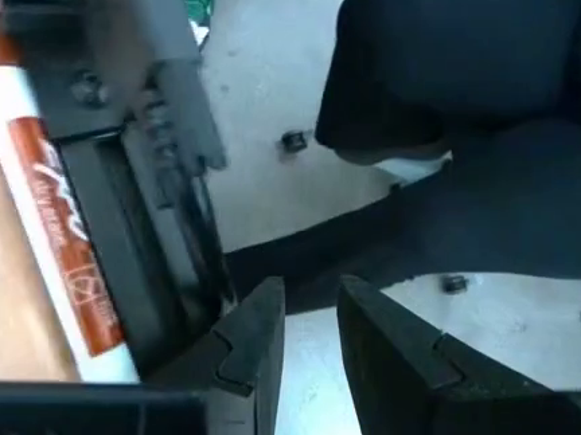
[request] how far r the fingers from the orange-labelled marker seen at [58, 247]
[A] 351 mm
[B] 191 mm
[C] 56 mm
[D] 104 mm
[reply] C
